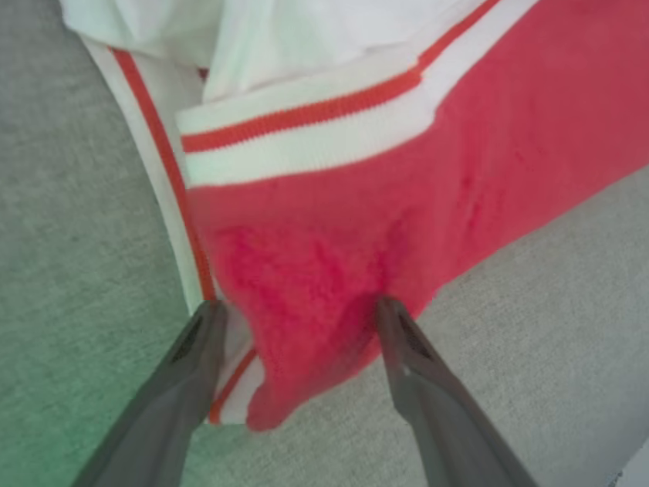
What's the depth to pixel (300, 451)? Roughly 5.1 inches
Please give distance of pixel (562, 238) from pixel (546, 251). Roughly 0.5 inches
Does pixel (131, 365) fall at a range of less than 7 inches from the camera? Yes
distance from camera to pixel (595, 87)? Roughly 7.5 inches
